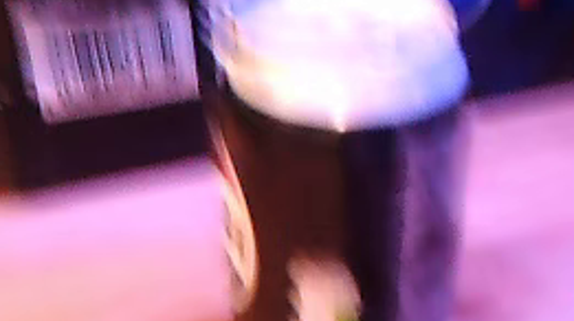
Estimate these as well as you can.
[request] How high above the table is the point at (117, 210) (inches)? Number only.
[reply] 0.0
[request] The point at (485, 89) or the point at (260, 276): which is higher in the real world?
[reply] point at (260, 276)
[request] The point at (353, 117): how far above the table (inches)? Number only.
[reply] 4.2
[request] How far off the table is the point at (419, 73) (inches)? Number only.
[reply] 4.4
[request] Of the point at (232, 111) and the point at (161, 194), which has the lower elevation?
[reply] point at (161, 194)
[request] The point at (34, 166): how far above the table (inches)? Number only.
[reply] 0.8
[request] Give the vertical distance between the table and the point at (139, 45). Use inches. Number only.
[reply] 2.4
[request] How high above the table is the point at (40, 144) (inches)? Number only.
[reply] 1.1
